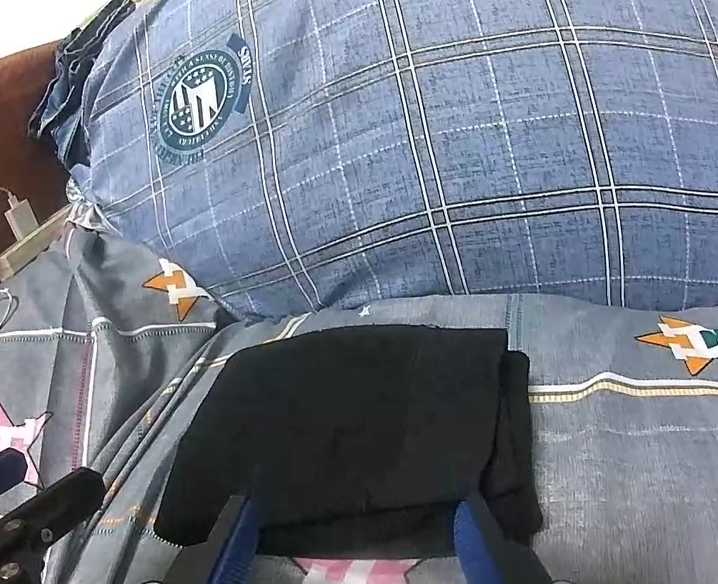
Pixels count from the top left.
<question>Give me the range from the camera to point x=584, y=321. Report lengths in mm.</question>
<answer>~348 millimeters</answer>
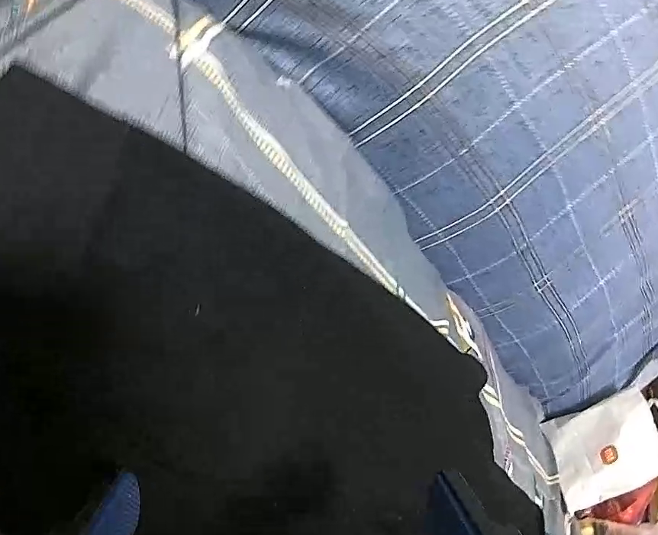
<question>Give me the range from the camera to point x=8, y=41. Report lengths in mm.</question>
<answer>~153 millimeters</answer>
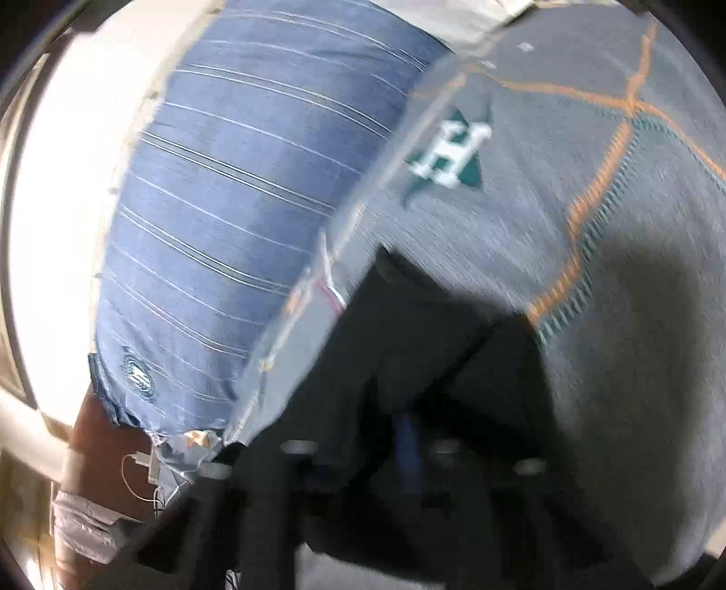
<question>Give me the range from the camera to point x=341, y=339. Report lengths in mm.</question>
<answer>~187 millimeters</answer>
